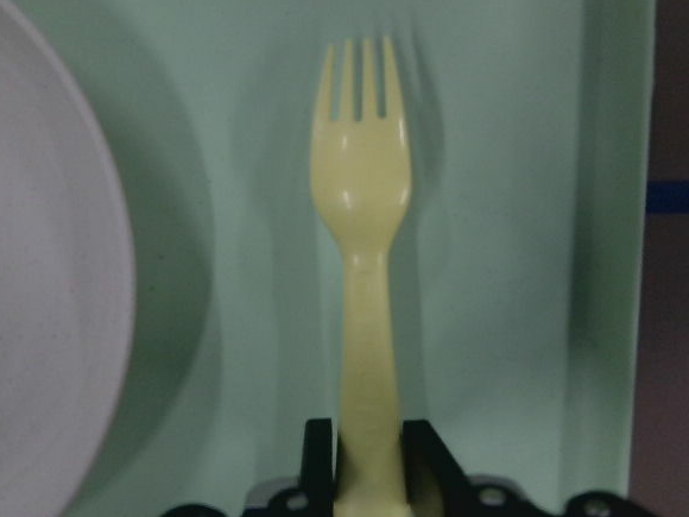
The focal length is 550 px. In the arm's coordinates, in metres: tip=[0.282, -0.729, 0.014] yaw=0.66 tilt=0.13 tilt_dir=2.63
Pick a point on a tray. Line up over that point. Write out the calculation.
Tray: pixel (507, 265)
Spot straight below the gripper: (371, 454)
Error right in the image ≈ 0.042 m
Error up in the image ≈ 0.055 m
Image right, in the arm's axes = (cos(yaw), sin(yaw)) = (cos(0.66), sin(0.66)) = (0.790, 0.613)
Image up, in the arm's axes = (-sin(yaw), cos(yaw)) = (-0.613, 0.790)
Move = error right * image right + error up * image up = 0.042 * (0.790, 0.613) + 0.055 * (-0.613, 0.790) = (-0.001, 0.069) m
Target = tip + move = (0.282, -0.729) + (-0.001, 0.069) = (0.281, -0.660) m
Distance to move = sqrt((-0.001)^2 + 0.069^2) = 0.069 m
Lined up already (within 0.02 m)? 0.069 >= 0.02, so no
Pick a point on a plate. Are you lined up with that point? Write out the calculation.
Plate: pixel (19, 278)
Spot straight below the gripper: (371, 454)
Error right in the image ≈ -0.107 m
Error up in the image ≈ 0.054 m
Image right, in the arm's axes = (cos(yaw), sin(yaw)) = (cos(0.66), sin(0.66)) = (0.790, 0.613)
Image up, in the arm's axes = (-sin(yaw), cos(yaw)) = (-0.613, 0.790)
Move = error right * image right + error up * image up = -0.107 * (0.790, 0.613) + 0.054 * (-0.613, 0.790) = (-0.118, -0.023) m
Target = tip + move = (0.282, -0.729) + (-0.118, -0.023) = (0.164, -0.752) m
Distance to move = sqrt((-0.118)^2 + (-0.023)^2) = 0.120 m
Lined up (within 0.02 m)? 0.120 >= 0.02, so no
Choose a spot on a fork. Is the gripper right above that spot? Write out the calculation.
Fork: pixel (365, 194)
Spot straight below the gripper: (371, 454)
Error right in the image ≈ 0.000 m
Error up in the image ≈ 0.076 m
Image right, in the arm's axes = (cos(yaw), sin(yaw)) = (cos(0.66), sin(0.66)) = (0.790, 0.613)
Image up, in the arm's axes = (-sin(yaw), cos(yaw)) = (-0.613, 0.790)
Move = error right * image right + error up * image up = 0.000 * (0.790, 0.613) + 0.076 * (-0.613, 0.790) = (-0.047, 0.060) m
Target = tip + move = (0.282, -0.729) + (-0.047, 0.060) = (0.235, -0.669) m
Distance to move = sqrt((-0.047)^2 + 0.060^2) = 0.076 m
Lined up (within 0.02 m)? 0.076 >= 0.02, so no
